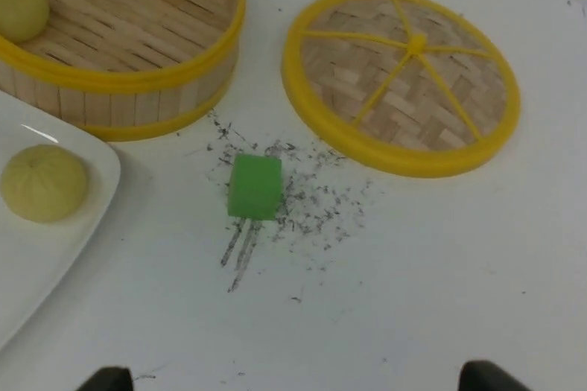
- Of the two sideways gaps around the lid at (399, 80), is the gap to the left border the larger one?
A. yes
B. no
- A. yes
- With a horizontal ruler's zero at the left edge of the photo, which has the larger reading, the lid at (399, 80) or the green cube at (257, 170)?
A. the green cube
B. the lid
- B. the lid
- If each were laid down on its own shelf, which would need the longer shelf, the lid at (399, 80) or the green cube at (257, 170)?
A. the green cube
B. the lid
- B. the lid
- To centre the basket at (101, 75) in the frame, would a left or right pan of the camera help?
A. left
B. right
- A. left
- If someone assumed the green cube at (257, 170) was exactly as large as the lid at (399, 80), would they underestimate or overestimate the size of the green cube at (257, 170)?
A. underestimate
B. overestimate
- B. overestimate
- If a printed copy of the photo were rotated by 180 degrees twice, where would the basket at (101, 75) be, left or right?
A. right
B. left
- B. left
